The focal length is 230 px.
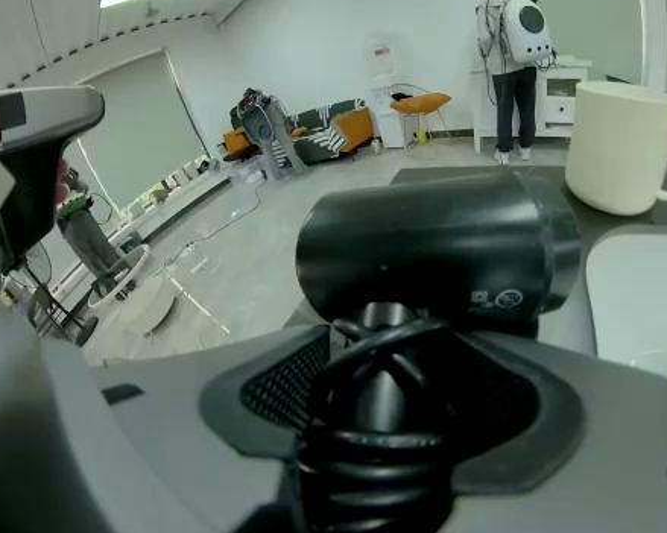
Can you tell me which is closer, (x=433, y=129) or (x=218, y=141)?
(x=433, y=129)

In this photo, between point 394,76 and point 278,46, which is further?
point 278,46

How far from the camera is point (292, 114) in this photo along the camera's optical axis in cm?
312.1

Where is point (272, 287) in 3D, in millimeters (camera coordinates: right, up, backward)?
(-366, -131, -1432)

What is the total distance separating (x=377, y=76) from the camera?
181.0 cm

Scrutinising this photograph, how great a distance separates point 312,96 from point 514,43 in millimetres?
2679

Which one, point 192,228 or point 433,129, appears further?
point 192,228

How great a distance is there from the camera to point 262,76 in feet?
9.449

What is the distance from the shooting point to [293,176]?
8.904 ft

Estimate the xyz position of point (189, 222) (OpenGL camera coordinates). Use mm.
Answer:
(-1968, 511, -2961)

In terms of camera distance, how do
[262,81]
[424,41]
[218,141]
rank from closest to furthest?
1. [424,41]
2. [262,81]
3. [218,141]

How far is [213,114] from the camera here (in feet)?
10.398

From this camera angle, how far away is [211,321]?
143.0cm

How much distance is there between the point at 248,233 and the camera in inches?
80.73

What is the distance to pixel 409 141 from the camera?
7.216ft

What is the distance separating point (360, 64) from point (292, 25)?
46.16 inches

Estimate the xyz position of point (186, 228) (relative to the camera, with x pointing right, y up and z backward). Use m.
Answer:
(-1.911, 0.409, -2.823)

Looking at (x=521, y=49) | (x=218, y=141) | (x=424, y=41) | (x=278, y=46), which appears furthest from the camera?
(x=218, y=141)

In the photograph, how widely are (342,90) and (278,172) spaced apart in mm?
1335

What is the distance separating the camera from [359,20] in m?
1.592

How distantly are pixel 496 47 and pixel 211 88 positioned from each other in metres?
4.035

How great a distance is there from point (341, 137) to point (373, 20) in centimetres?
136.3

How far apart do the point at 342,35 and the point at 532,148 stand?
7.945 ft
